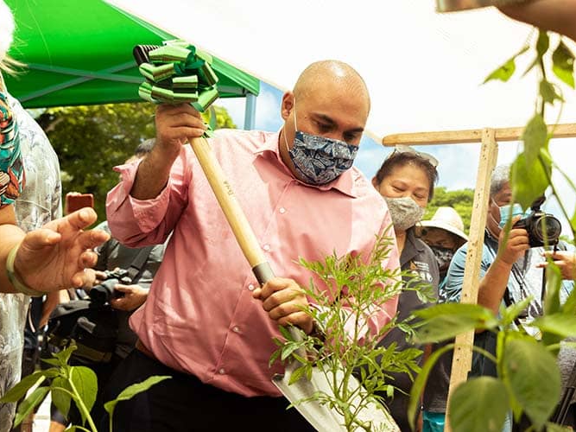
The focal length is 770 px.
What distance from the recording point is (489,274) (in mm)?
2907

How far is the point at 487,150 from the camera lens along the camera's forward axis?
11.1 feet

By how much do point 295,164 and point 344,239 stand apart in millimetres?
236

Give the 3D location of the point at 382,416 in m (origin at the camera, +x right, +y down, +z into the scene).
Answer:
(0.18, 0.38, 1.48)

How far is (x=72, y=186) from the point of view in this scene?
1961cm

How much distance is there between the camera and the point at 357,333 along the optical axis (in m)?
1.17

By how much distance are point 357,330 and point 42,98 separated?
4984 mm

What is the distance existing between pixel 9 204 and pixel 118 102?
4.22m

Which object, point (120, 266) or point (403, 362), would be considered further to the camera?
point (120, 266)

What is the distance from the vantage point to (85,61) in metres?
5.15

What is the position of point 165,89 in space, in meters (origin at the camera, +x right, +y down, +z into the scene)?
(-0.27, -0.28, 1.67)

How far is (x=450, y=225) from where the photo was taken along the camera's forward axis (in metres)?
4.70

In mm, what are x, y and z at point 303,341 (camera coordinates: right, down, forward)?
(27, 219, 1343)

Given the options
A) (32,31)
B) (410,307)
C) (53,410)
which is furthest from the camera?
(32,31)

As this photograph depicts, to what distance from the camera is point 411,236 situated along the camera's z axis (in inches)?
141

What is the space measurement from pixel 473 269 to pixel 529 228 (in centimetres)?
59

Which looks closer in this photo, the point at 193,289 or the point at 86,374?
the point at 86,374

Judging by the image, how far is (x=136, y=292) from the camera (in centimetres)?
300

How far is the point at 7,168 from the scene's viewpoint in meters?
1.33

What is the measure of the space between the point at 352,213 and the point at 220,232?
350mm

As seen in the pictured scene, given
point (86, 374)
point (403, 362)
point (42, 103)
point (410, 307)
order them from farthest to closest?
1. point (42, 103)
2. point (410, 307)
3. point (403, 362)
4. point (86, 374)

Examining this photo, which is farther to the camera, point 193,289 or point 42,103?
point 42,103

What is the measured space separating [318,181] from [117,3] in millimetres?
2342
